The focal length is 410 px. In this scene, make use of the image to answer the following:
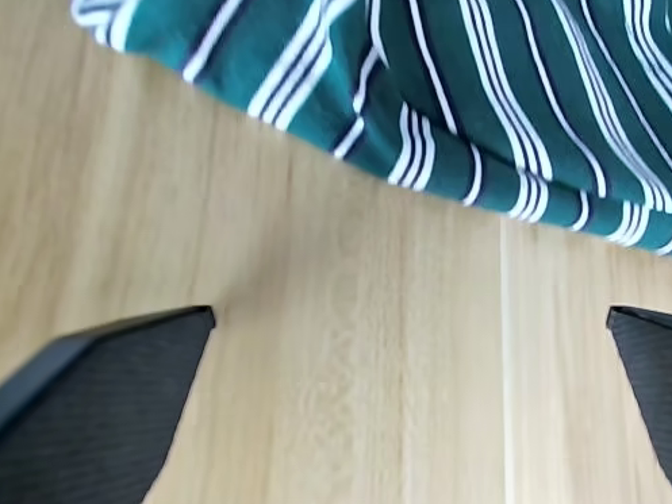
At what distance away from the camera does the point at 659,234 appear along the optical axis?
0.528ft

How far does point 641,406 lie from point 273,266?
0.325ft

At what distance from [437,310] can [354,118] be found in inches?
2.69

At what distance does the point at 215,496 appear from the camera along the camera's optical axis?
107 millimetres

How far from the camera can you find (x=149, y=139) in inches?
4.74

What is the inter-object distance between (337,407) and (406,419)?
0.079ft

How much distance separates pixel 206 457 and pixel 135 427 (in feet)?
0.138

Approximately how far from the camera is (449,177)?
0.460 feet

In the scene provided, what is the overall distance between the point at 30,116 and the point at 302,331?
0.087 meters

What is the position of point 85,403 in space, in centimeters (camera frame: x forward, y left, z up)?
(6.3, 3.7, -2.3)

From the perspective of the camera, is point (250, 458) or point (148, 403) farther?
point (250, 458)

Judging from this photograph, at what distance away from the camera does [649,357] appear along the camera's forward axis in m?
0.078

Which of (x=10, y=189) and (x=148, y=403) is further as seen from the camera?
(x=10, y=189)

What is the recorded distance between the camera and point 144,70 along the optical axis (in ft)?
0.403

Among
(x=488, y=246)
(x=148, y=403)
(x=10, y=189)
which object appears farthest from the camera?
(x=488, y=246)

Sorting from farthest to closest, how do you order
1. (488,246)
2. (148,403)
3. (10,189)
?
(488,246)
(10,189)
(148,403)

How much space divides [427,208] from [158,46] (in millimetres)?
92

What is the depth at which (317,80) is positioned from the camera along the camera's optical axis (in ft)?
0.425

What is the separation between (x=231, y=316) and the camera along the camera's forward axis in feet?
0.387

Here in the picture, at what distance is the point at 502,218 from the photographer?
151 millimetres

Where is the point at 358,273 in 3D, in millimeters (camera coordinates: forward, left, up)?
(132, -8, -7)

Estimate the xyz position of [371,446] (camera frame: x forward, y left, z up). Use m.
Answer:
(0.122, -0.011, -0.060)

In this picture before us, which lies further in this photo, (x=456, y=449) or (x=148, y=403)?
(x=456, y=449)
